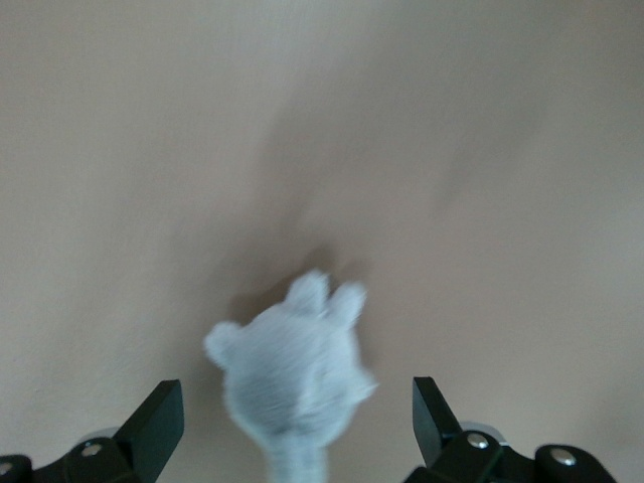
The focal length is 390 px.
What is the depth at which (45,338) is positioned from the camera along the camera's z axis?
25.8 centimetres

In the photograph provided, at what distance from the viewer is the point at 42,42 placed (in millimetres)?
213

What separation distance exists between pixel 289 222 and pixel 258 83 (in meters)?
0.09

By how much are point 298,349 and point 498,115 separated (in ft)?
0.64

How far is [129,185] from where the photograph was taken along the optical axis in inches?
9.37

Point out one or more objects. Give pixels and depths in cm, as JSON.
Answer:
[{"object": "toy", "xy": [296, 382], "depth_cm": 20.3}]

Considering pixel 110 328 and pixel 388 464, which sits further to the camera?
pixel 388 464

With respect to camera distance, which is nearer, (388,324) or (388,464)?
(388,324)

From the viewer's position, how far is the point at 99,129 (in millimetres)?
227

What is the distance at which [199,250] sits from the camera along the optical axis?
0.25m

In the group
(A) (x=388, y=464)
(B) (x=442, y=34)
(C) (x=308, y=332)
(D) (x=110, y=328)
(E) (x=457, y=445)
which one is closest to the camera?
(E) (x=457, y=445)

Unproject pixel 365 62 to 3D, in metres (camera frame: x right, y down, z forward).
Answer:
(0.025, -0.109, 0.234)

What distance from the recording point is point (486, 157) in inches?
10.16

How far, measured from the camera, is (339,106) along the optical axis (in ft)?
0.79

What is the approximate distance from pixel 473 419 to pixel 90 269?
1.016 ft

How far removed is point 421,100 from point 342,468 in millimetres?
287

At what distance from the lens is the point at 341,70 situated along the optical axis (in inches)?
9.20

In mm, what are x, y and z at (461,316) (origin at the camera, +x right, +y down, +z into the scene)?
(102, 55, 289)
